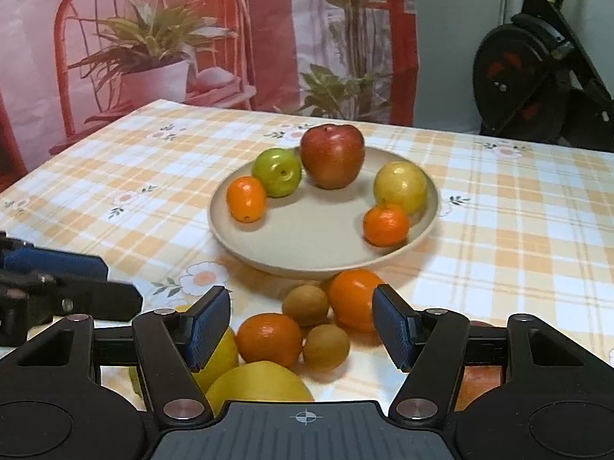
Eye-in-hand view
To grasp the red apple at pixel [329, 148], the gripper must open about 6 centimeters.
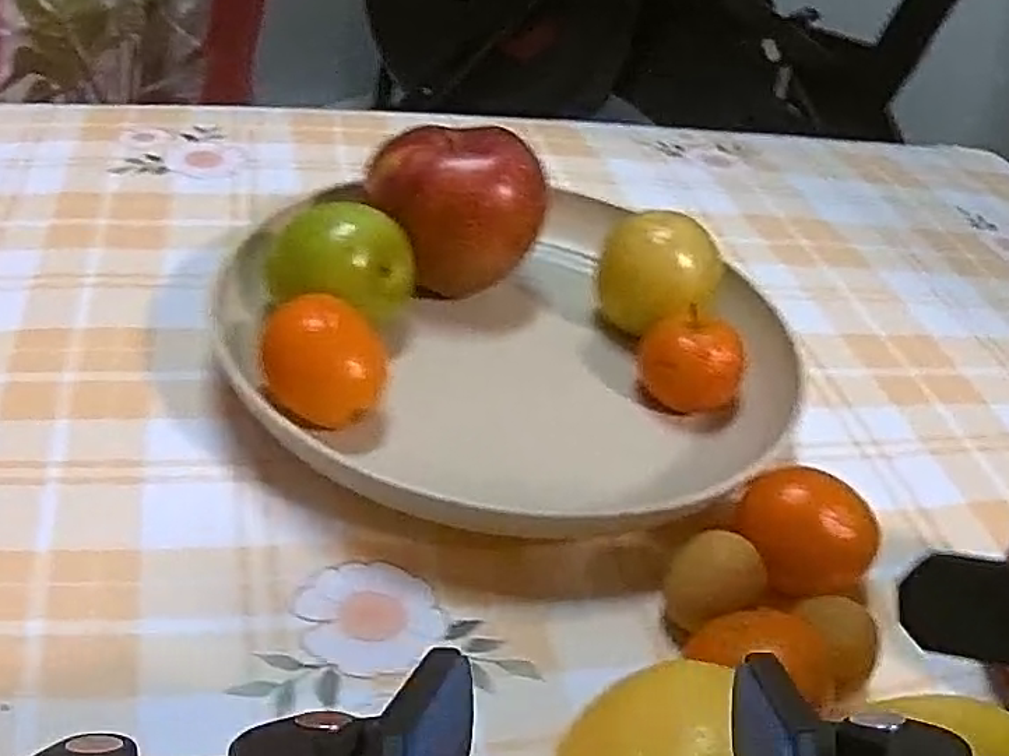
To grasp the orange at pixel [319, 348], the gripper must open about 4 centimeters.
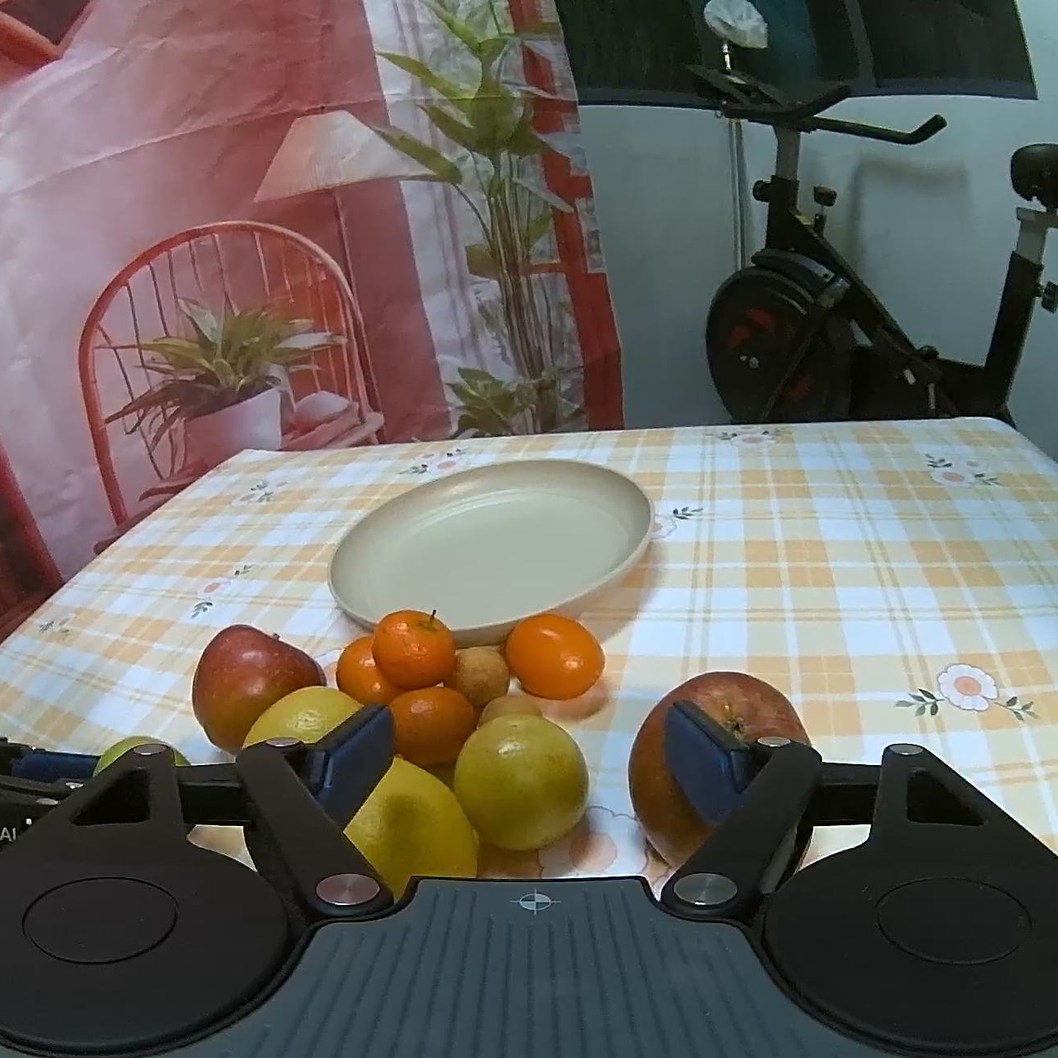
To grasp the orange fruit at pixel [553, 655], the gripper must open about 4 centimeters.
